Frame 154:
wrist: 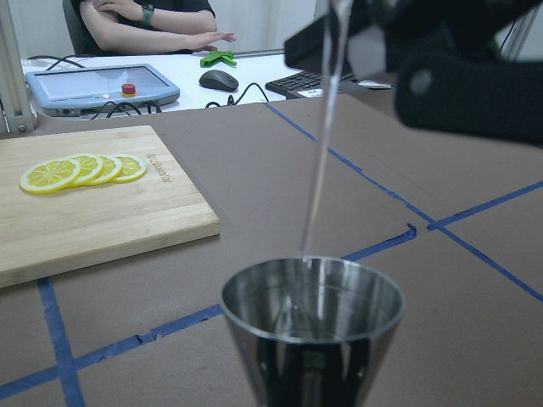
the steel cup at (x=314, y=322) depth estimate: 5.7 inches
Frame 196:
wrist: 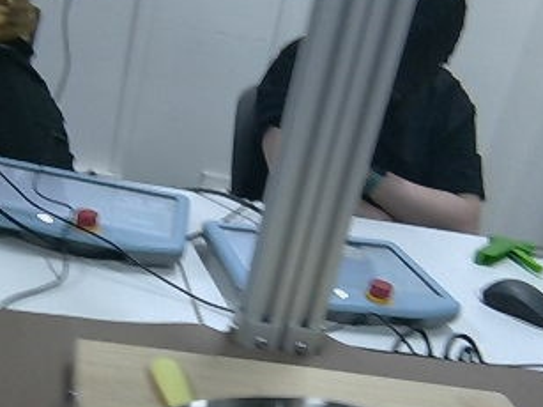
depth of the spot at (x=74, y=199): 40.8 inches
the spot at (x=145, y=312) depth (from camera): 31.6 inches
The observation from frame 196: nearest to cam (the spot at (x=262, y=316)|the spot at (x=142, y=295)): the spot at (x=262, y=316)
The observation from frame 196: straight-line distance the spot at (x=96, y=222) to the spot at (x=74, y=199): 3.6 inches
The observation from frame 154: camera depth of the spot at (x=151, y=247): 14.3 inches
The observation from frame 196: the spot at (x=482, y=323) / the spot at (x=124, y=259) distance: 17.6 inches
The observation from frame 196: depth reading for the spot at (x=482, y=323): 40.6 inches
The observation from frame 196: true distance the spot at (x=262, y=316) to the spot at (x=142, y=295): 7.7 inches
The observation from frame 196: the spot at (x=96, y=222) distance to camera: 37.8 inches
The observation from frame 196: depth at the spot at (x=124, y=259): 36.7 inches
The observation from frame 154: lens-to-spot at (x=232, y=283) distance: 5.0 inches
